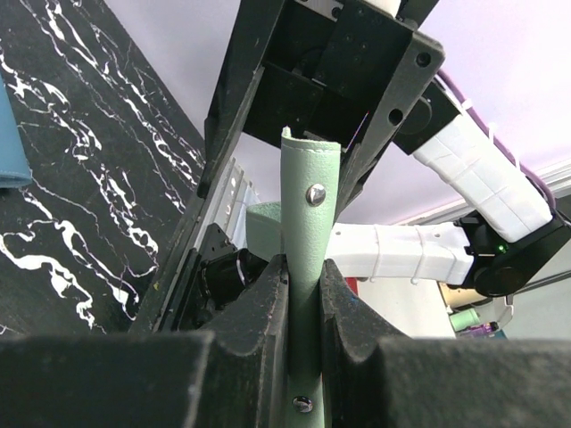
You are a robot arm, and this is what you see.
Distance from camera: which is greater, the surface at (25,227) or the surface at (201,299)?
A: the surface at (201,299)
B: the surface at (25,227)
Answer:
A: the surface at (201,299)
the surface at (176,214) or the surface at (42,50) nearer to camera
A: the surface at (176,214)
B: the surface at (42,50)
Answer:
B: the surface at (42,50)
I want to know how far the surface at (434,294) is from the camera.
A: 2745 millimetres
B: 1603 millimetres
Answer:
A: 2745 millimetres
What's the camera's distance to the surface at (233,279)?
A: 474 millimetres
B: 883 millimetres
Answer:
A: 474 millimetres
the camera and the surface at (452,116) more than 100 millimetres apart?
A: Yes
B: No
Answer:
A: Yes
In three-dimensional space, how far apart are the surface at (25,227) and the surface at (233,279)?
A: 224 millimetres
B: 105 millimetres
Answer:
A: 224 millimetres
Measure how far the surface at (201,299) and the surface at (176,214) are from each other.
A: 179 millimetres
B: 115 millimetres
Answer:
B: 115 millimetres
